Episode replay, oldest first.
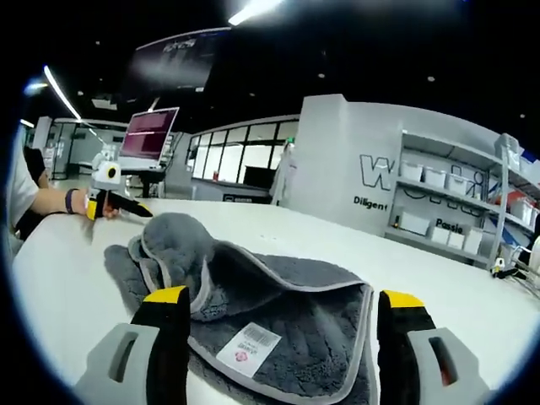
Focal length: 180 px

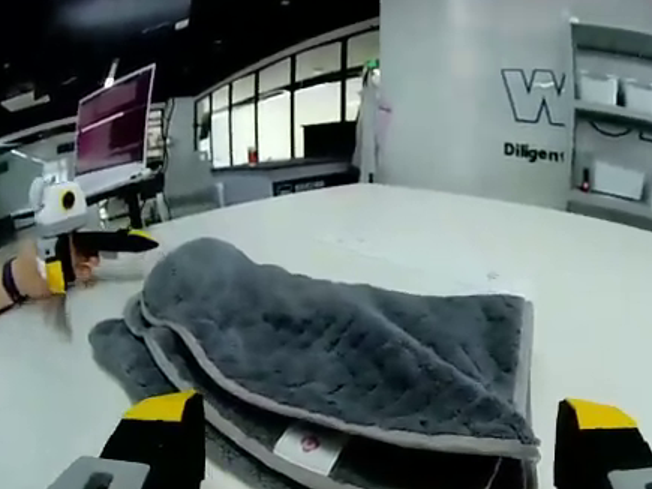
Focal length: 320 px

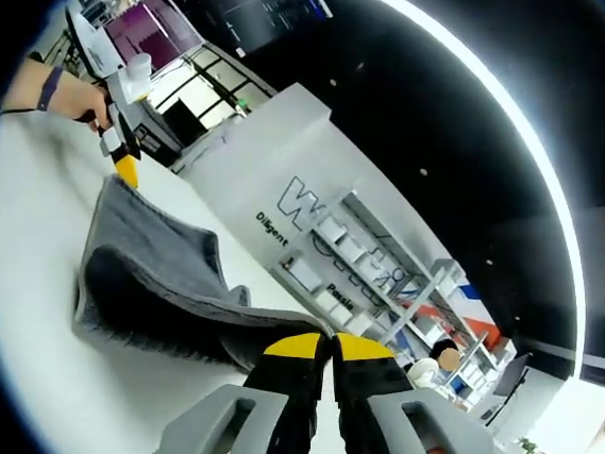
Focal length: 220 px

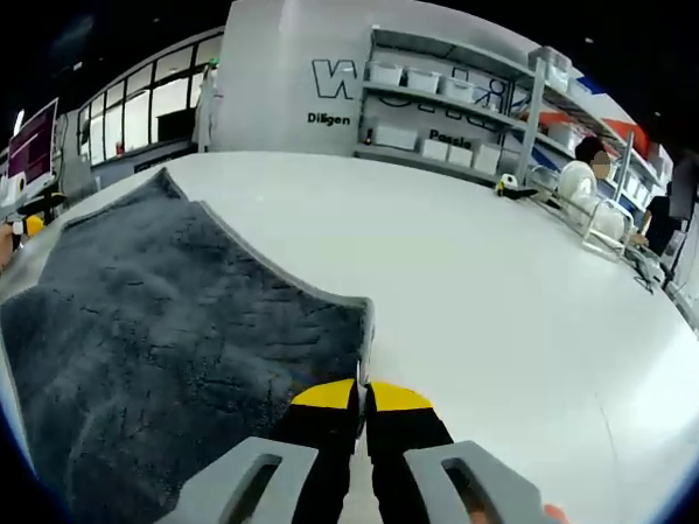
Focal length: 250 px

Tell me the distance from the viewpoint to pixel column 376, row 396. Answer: Pixel column 376, row 396 sits about 0.09 m away.
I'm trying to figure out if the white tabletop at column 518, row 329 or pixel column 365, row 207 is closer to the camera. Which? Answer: The closer one is the white tabletop at column 518, row 329.
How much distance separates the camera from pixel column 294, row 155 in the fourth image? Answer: It's about 0.88 m away.
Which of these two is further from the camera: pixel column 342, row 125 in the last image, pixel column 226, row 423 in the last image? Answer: Pixel column 342, row 125 in the last image, by depth.
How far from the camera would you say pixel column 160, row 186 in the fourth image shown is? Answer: Depth: 0.37 m.
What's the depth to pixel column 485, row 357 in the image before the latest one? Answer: Roughly 2.62 m from the viewpoint.
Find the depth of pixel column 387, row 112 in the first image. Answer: Approximately 2.14 m.
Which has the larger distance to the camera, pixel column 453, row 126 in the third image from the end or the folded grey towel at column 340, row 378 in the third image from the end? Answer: Pixel column 453, row 126 in the third image from the end is the farther one.
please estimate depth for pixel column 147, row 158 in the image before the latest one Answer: Estimated at 0.68 m.
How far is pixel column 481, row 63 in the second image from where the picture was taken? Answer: Maybe 2.10 m.
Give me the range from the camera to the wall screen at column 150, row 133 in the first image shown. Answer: Roughly 0.54 m from the viewpoint.
